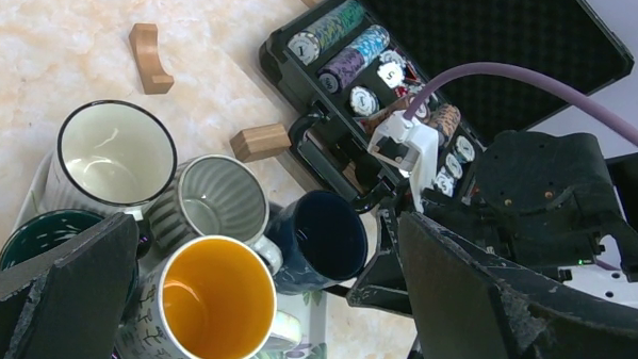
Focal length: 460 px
To look directly at the mug at pixel (213, 201), should a person facing the camera head-on turn right or left?
A. right B. left
Answer:
A
If the robot turned its wrist camera as little as possible so that the mug at pixel (213, 201) ended up dead centre, would it turn left or right?
A. right B. left
Answer:
B
